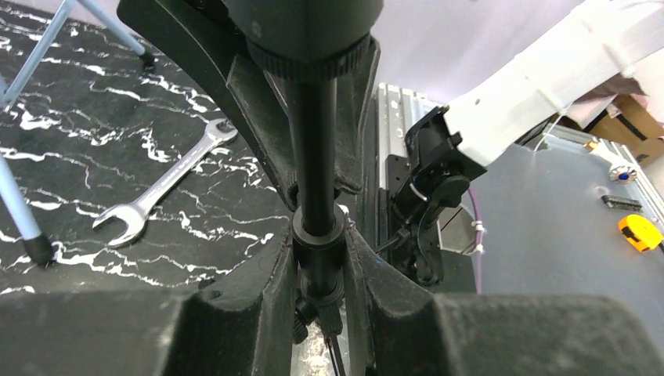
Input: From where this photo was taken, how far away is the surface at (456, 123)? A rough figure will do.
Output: Depth: 34 cm.
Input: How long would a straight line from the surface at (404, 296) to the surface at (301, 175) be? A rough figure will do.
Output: It's about 4 cm.
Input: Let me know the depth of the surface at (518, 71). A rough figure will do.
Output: The depth is 30 cm.
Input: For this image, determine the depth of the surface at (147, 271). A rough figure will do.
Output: Close to 34 cm.
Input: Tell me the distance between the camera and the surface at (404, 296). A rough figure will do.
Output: It's roughly 7 cm from the lens.
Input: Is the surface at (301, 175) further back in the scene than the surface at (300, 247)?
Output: No.
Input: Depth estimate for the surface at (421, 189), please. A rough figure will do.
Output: The surface at (421, 189) sits about 39 cm away.
